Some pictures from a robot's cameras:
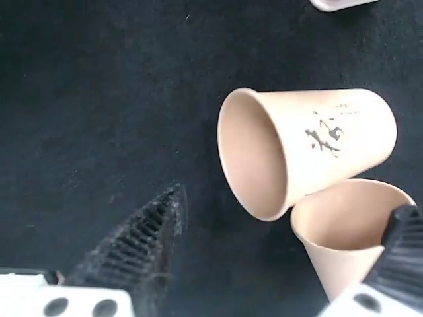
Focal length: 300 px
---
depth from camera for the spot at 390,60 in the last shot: 23.4 cm or so.
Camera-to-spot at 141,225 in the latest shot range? 10.5 cm from the camera.
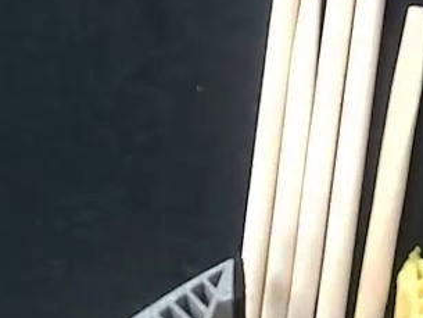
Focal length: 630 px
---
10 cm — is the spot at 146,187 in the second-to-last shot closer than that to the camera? No.
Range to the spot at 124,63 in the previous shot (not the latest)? The depth is 17.5 cm.
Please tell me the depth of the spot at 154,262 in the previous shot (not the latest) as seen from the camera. About 9.2 cm from the camera.
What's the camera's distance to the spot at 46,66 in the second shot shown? 17.1 cm.
